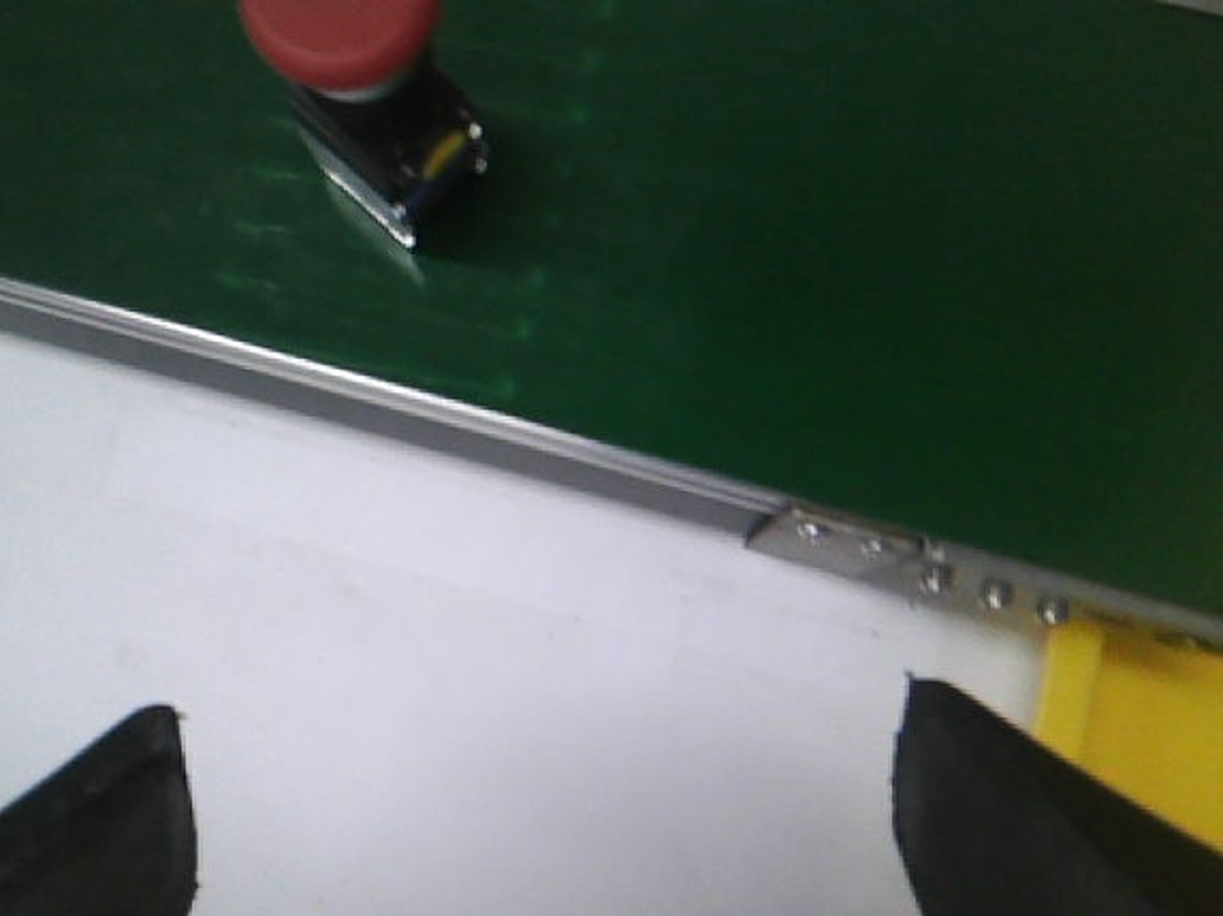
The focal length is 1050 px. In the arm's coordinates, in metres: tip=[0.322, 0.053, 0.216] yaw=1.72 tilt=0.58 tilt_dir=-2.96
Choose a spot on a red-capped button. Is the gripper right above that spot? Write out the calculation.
Red-capped button: pixel (329, 43)
Where the gripper would land: (571, 740)
Error right in the image: about -0.041 m
Error up in the image: about 0.131 m
Image right, in the arm's axes = (cos(yaw), sin(yaw)) = (cos(1.72), sin(1.72)) = (-0.149, 0.989)
Image up, in the arm's axes = (-sin(yaw), cos(yaw)) = (-0.989, -0.149)
Move = error right * image right + error up * image up = -0.041 * (-0.149, 0.989) + 0.131 * (-0.989, -0.149) = (-0.123, -0.060) m
New position = tip + move = (0.322, 0.053) + (-0.123, -0.060) = (0.199, -0.007) m
Length of the move = sqrt((-0.123)^2 + (-0.060)^2) = 0.137 m
Lined up (within 0.02 m)? 0.137 >= 0.02, so no
